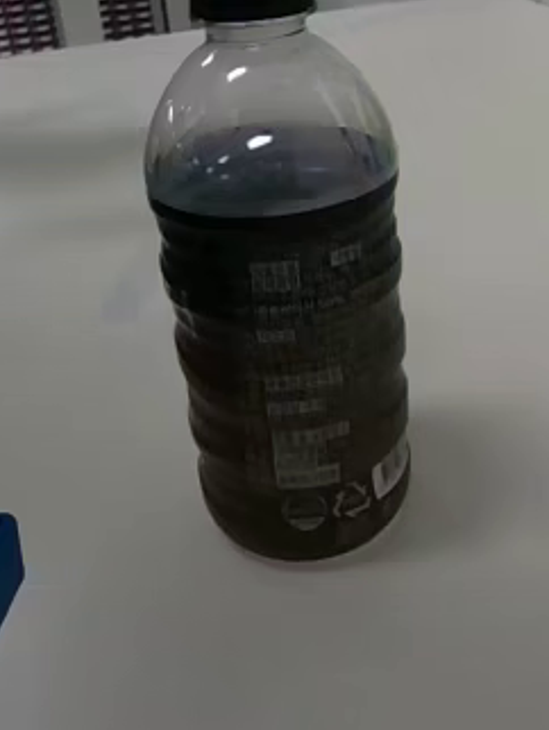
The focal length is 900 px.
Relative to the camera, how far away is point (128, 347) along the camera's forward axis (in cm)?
39.6

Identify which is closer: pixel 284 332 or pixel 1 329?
pixel 284 332

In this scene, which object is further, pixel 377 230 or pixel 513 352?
pixel 513 352

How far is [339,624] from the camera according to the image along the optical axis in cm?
26.1

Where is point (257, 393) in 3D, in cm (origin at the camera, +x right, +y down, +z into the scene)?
(-0.4, 0.7, 24.6)

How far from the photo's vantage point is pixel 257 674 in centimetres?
25.0

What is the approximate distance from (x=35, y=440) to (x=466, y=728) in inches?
7.55

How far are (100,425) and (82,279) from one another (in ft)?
0.413

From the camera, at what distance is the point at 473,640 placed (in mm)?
251

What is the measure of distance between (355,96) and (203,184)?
0.045 meters

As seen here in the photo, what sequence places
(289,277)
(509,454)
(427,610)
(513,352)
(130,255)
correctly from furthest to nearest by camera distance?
(130,255) → (513,352) → (509,454) → (427,610) → (289,277)

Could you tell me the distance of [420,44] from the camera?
793mm

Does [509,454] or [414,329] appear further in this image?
[414,329]

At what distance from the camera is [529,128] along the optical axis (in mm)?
585

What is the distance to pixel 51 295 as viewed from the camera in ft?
1.454

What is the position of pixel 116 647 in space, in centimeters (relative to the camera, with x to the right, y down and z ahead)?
(-4.4, 7.9, 26.3)

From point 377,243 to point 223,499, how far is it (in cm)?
9.6

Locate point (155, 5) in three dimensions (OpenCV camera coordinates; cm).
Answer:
(-43.5, -130.9, 317.7)

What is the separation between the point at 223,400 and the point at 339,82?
0.092 m

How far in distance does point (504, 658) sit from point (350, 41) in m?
0.692

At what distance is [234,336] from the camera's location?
237 millimetres

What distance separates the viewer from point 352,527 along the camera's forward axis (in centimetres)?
27.4

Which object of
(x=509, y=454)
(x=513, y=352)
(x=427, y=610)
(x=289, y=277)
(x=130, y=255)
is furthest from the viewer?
(x=130, y=255)
